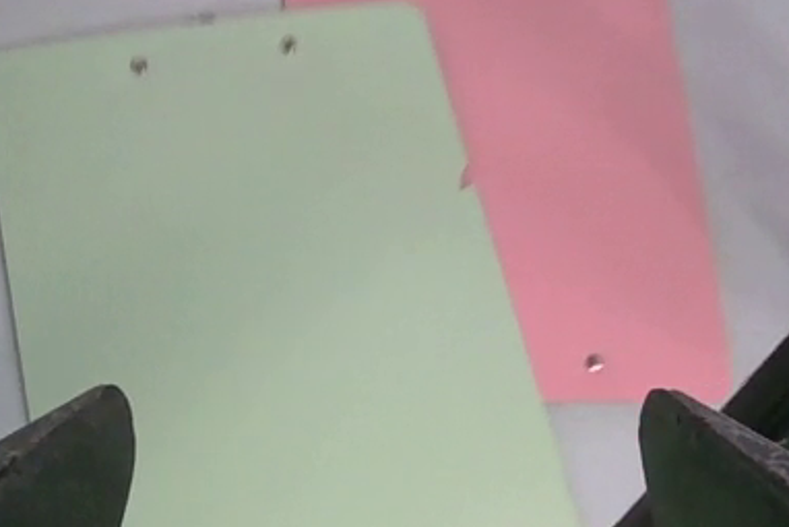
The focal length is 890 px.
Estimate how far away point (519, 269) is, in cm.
43.1
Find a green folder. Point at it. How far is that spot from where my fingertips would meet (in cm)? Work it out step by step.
Where the fingertips would meet: pixel (381, 413), depth ≈ 14.9 cm
Green folder: pixel (248, 257), depth ≈ 40.5 cm
Ahead = object depth - fingertip depth = 40.5 - 14.9 = 25.6 cm
Right of the fingertips ≈ -6.3 cm
Down from the fingertips ≈ -4.1 cm
Distance = √(ahead² + right² + down²) = √(25.6² + (-6.3)² + (-4.1)²) = 26.7 cm
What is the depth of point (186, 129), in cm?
41.9
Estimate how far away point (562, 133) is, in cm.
46.4
